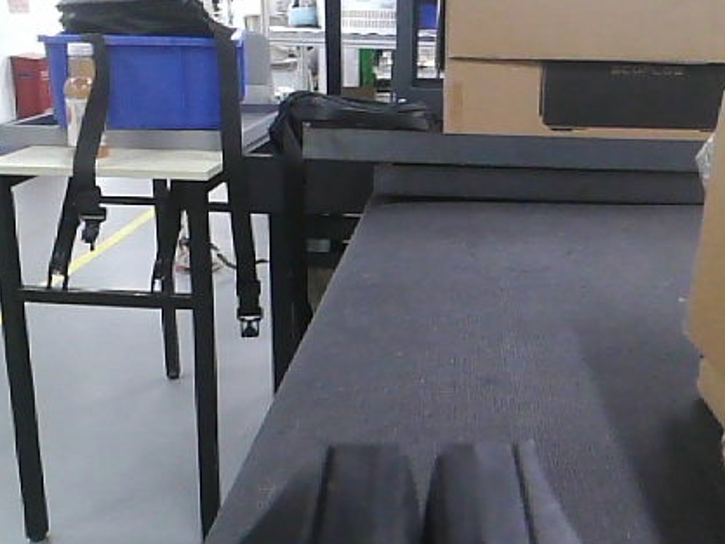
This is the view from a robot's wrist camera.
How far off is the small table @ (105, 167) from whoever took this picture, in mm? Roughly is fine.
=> about 1505 millimetres
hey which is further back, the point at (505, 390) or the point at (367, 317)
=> the point at (367, 317)
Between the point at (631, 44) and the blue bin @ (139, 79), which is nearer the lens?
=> the point at (631, 44)
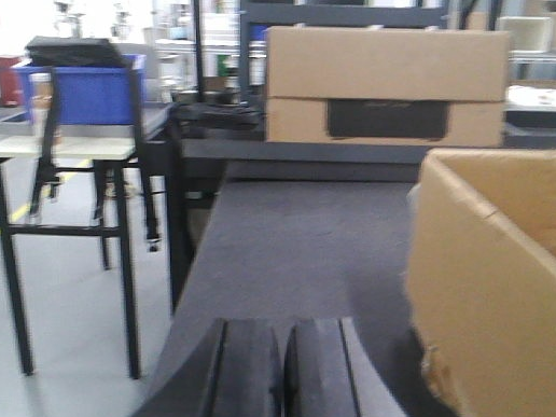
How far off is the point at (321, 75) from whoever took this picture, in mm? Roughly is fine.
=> about 1042 millimetres
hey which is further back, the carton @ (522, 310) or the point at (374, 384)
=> the carton @ (522, 310)
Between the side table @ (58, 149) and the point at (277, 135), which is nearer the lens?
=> the point at (277, 135)
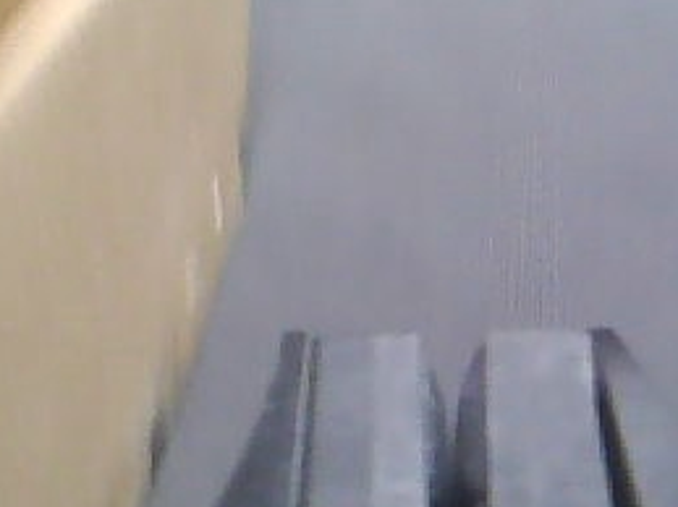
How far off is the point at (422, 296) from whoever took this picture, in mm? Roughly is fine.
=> about 531 millimetres
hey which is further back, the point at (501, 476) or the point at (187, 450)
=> the point at (187, 450)
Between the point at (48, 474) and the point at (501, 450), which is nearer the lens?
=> the point at (501, 450)
